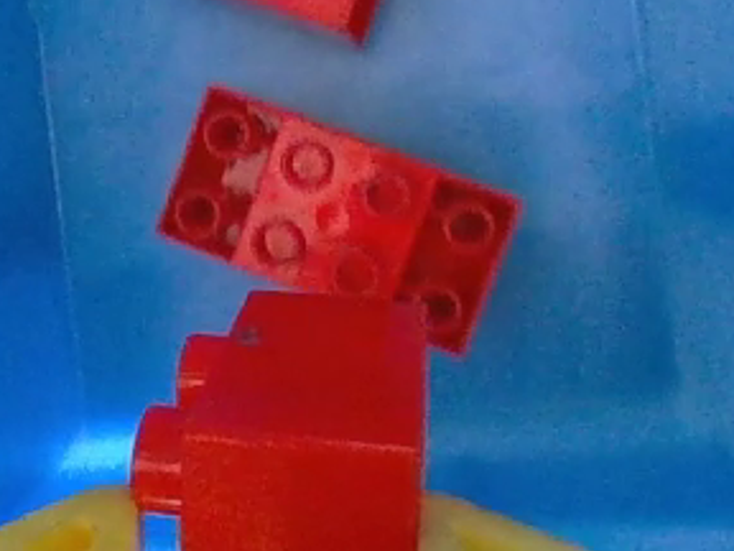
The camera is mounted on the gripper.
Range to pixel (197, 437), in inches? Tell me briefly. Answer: Measured from the camera, pixel (197, 437) is 3.2 in away.
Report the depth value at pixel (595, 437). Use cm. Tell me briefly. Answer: Pixel (595, 437) sits 20.5 cm from the camera.
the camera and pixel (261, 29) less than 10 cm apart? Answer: No
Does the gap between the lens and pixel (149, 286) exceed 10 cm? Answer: Yes
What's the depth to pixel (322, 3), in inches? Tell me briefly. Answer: Pixel (322, 3) sits 6.9 in from the camera.
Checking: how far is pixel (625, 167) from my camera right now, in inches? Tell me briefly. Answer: The distance from the camera to pixel (625, 167) is 7.9 in.
